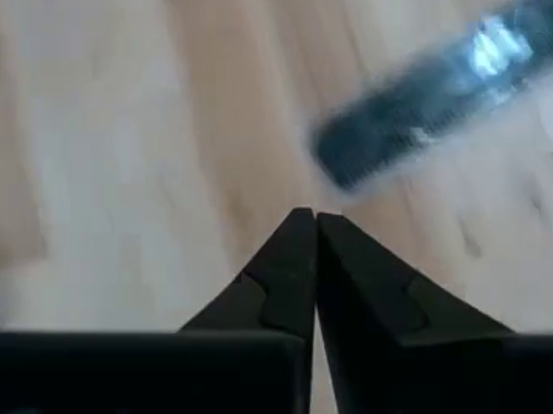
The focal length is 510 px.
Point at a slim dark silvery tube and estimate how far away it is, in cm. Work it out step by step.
Pixel: (479, 70)
Opposite edges: (454, 39), (496, 108)
Span in pixels = sqrt((496 - 454)**2 + (108 - 39)**2) = 81 px
Physical span ~ 3.1 cm
Distance = focal length * physical span / span in pixels = 510 * 3.1 / 81 = 19.5 cm
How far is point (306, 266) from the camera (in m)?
0.076
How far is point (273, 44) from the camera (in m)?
0.218
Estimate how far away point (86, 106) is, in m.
0.243
